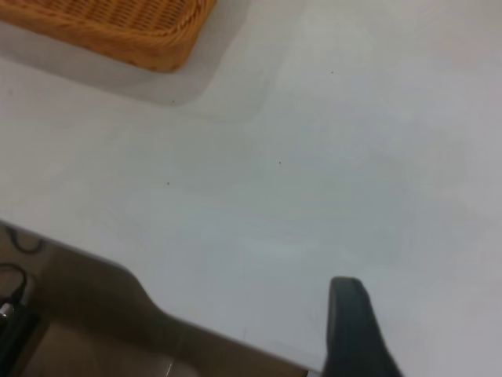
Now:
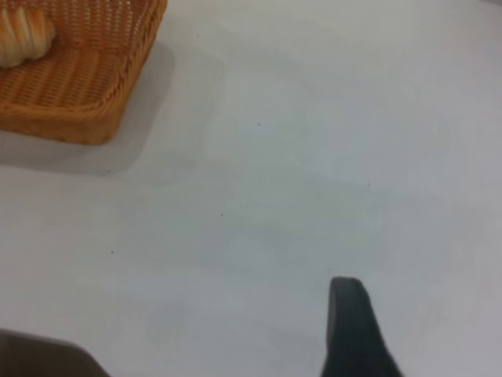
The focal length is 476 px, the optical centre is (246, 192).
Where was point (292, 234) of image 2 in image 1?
[351, 193]
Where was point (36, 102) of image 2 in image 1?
[110, 20]
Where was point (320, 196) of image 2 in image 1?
[387, 158]
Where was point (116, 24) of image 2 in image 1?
out of view
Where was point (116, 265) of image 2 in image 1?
[170, 198]
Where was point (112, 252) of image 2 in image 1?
[168, 184]
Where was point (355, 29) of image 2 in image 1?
out of view
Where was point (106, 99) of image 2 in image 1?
[180, 26]
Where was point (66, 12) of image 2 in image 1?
out of view
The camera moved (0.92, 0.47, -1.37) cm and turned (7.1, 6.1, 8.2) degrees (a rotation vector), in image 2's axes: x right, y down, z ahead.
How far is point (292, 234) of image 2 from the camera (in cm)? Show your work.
Same point in image 1: (351, 193)
Lens distortion: small
Corrected for the turn = (351, 193) rotated by (-7.1, -6.1, -8.2) degrees = (303, 240)
Shift in x = 303 - 292 = 11 px
Pixels from centre = 303 - 246 = 57 px
Depth = (focal length × move right - pixels from centre × move ahead) / shift = (476 × 0.92 - 57 × (-1.37)) / 11 = (437.92 - (-78.09)) / 11 = 516.01 / 11 = 46.9 cm
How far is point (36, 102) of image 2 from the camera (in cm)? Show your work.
Same point in image 1: (110, 20)
Lens distortion: small
Corrected for the turn = (110, 20) rotated by (-7.1, -6.1, -8.2) degrees = (40, 103)
Shift in x = 40 - 36 = 4 px, too small to triangulate
Estimated depth ≈ 52.4 cm
